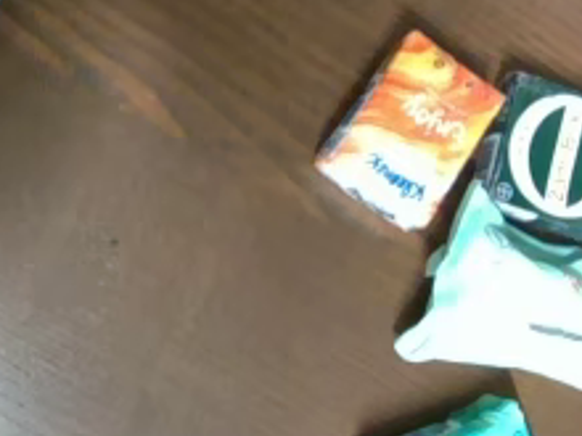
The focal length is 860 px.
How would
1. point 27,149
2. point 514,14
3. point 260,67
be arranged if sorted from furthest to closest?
point 514,14 → point 260,67 → point 27,149

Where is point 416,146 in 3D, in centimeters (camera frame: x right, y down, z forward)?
(5.3, -3.1, 37.3)

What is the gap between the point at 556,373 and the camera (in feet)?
1.266

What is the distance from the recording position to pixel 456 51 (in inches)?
16.36

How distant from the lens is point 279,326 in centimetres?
38.7

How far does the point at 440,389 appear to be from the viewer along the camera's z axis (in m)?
0.405

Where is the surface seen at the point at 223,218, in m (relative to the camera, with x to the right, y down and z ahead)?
(-0.031, 0.000, 0.383)

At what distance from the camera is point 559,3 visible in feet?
1.414

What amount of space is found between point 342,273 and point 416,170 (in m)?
0.059

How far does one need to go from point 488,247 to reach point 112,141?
16.8 cm

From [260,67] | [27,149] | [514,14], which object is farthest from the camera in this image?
[514,14]

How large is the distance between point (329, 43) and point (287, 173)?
0.064 meters

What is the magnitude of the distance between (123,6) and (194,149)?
0.236ft

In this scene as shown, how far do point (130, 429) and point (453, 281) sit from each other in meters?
0.150

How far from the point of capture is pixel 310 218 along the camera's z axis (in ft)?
1.289

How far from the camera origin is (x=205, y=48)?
0.384 m

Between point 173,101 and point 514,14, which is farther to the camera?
point 514,14

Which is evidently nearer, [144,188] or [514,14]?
[144,188]

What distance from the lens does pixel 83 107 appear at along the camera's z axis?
0.368m

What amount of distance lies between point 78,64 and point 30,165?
0.049 metres

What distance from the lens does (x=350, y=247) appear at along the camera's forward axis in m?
0.397

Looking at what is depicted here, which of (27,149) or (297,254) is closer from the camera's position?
(27,149)

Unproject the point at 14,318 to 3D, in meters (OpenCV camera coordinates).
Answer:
(-0.117, 0.042, 0.357)
